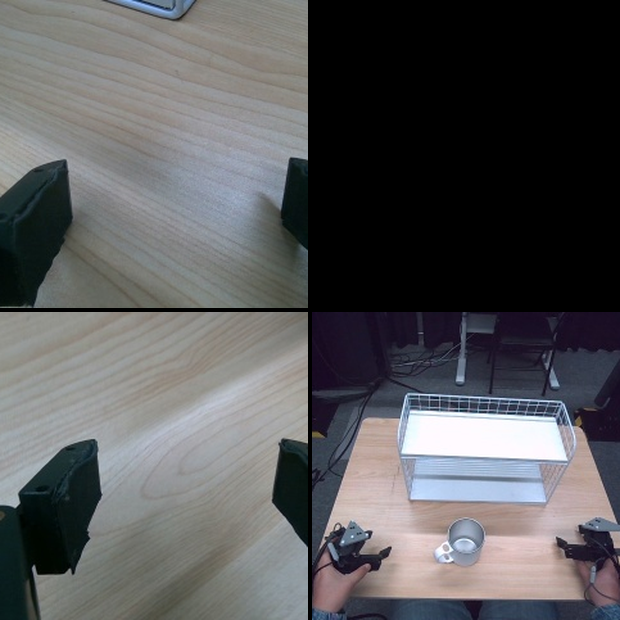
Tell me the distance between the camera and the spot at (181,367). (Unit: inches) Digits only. 6.7
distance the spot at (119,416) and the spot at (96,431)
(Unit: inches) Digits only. 0.6
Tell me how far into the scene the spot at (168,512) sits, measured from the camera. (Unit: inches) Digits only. 5.1
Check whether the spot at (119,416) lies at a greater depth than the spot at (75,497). Yes
